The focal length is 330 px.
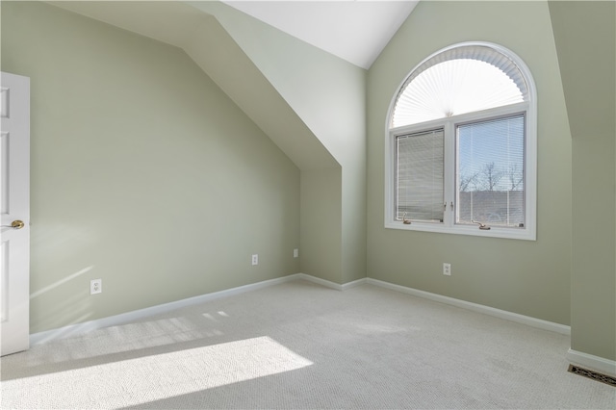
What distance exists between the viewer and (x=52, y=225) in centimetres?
254

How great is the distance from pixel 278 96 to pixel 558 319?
124 inches

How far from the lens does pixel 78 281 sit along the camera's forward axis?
105 inches

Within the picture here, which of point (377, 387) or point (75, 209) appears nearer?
point (377, 387)

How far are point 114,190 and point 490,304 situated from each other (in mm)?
3562

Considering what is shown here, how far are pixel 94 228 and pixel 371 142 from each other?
3.06m

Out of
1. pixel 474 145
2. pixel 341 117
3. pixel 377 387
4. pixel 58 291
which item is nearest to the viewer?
pixel 377 387

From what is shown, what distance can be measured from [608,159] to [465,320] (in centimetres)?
165

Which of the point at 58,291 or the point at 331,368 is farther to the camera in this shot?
the point at 58,291

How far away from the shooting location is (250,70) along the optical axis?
10.2 ft

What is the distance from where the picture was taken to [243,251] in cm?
380

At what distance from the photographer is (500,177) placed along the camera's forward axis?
120 inches

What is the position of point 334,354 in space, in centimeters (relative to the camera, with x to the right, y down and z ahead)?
(19, 105, 230)

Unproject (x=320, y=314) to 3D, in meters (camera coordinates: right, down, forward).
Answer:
(0.12, 1.03, 3.09)

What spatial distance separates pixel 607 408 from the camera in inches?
67.5

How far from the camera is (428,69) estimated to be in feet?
11.7

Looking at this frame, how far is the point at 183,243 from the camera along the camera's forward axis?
3291mm

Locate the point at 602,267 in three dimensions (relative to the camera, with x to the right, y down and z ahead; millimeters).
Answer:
(1845, 390, 2057)

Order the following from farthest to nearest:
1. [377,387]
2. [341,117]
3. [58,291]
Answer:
[341,117] > [58,291] > [377,387]

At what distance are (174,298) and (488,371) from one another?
8.91 feet

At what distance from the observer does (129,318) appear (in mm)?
2900

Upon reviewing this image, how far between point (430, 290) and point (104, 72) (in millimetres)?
3736

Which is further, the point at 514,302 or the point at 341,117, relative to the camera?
the point at 341,117
